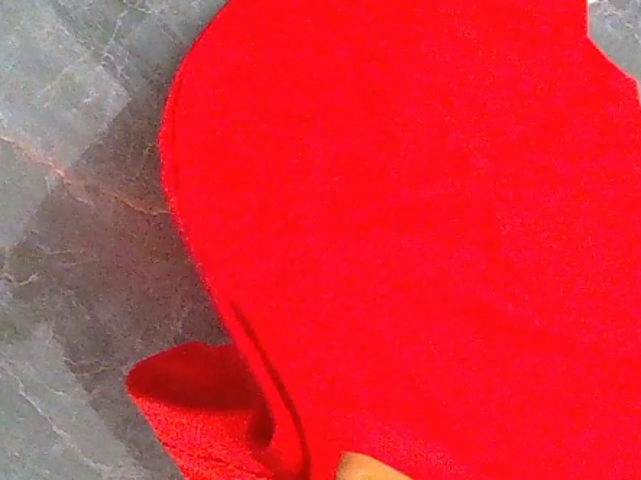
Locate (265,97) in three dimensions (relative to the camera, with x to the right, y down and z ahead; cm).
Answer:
(-2.4, -6.1, 25.0)

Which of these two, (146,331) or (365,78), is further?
(365,78)

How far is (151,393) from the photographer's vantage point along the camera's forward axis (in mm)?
203

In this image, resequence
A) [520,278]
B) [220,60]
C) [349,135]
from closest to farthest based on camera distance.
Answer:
[220,60] → [349,135] → [520,278]

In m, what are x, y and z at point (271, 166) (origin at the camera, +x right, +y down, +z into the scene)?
(-0.021, -0.031, 0.251)

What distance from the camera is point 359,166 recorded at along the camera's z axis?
275 mm

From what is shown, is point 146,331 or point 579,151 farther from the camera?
point 579,151

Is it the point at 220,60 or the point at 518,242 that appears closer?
the point at 220,60

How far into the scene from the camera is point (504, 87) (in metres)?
0.329

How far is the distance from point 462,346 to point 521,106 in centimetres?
14.4

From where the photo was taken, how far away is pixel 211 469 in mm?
215

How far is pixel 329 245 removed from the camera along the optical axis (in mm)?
266

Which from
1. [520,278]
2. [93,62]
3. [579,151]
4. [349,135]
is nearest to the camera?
[93,62]

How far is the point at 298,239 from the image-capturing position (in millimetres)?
257

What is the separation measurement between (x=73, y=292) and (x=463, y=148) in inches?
8.20

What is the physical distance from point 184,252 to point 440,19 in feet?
0.590

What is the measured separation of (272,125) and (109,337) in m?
0.113

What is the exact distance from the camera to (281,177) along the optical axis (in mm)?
253

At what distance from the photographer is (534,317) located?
1.113 ft

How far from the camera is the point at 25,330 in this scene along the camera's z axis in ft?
0.688

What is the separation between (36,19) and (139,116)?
1.86 inches

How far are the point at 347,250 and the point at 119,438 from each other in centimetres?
13.1

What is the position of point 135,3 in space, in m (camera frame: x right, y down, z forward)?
(-0.072, -0.091, 0.226)
